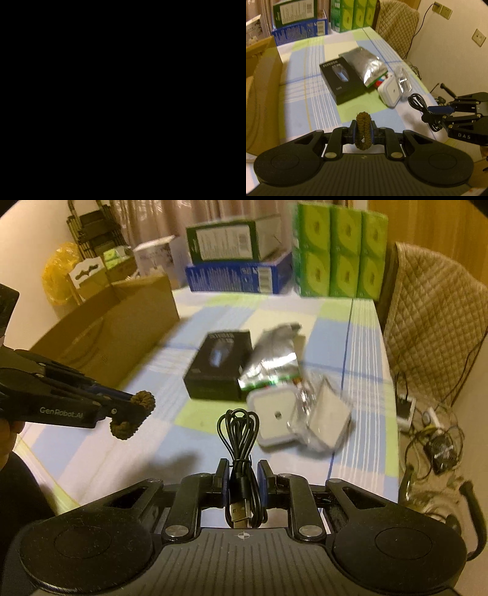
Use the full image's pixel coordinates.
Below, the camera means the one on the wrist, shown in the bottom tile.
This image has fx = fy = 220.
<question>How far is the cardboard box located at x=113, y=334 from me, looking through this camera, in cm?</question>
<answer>approximately 34.6 cm</answer>
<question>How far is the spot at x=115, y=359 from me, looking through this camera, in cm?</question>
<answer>approximately 37.1 cm</answer>
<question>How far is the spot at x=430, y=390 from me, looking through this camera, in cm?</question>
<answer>approximately 65.1 cm</answer>
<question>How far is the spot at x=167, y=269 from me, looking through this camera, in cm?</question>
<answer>approximately 60.3 cm</answer>
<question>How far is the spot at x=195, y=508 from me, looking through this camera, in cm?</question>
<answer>approximately 6.9 cm</answer>
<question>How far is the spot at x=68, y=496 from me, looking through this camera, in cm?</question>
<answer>approximately 25.1 cm</answer>
